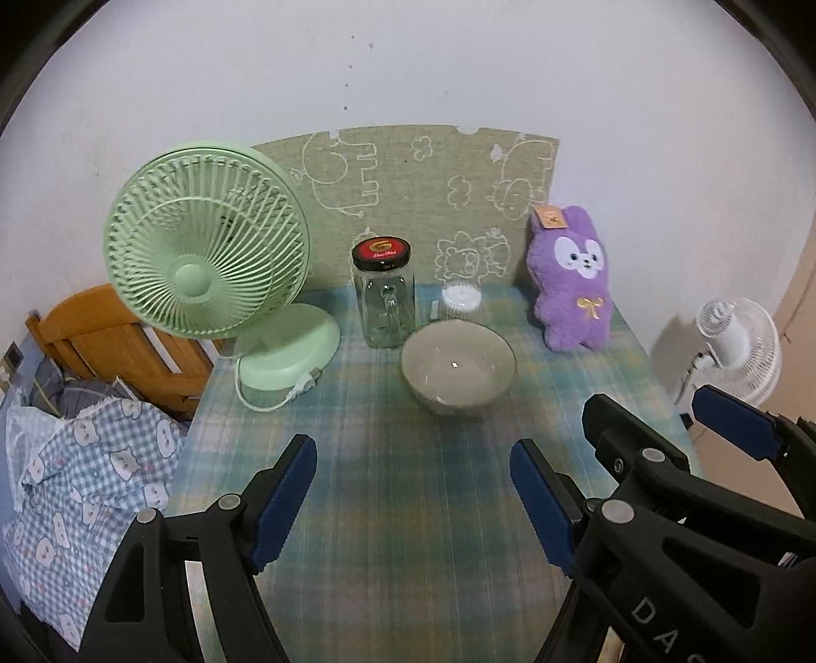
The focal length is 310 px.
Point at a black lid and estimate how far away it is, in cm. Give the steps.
Position in the image: (382, 255)
Opposite edges: (352, 253), (410, 253)
Size in the image = 410 - 352 = 58 px
Real size ~ 7.0 cm
Depth = focal length * real size / size in the image = 310 * 7.0 / 58 = 37.4 cm
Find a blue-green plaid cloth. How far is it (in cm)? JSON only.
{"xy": [388, 490], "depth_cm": 30.6}
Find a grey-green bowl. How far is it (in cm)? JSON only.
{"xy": [458, 368], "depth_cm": 37.8}
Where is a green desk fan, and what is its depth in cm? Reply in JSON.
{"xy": [204, 245], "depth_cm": 20.5}
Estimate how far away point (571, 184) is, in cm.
39.5
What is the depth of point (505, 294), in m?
0.522
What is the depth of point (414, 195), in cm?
41.8
